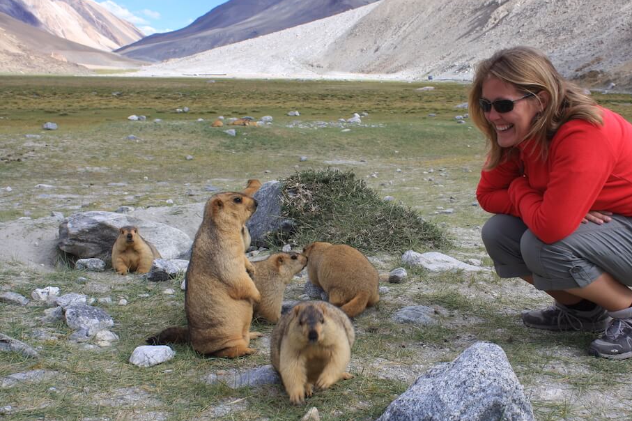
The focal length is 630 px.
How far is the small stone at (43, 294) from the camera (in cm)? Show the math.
Edge pixels: (31, 296), (60, 290)
True size ≈ 25.9 cm
Size in pixels = √((60 - 31)² + (296 - 290)²) = 30 px
Depth = focal length · true size / size in pixels = 630 · 25.9 / 30 = 543.9 cm
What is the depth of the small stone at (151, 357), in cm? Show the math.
Edge pixels: (130, 356), (174, 356)
True size ≈ 29.8 cm
Size in pixels = 174 - 130 = 44 px
Depth = focal length · true size / size in pixels = 630 · 29.8 / 44 = 426.7 cm
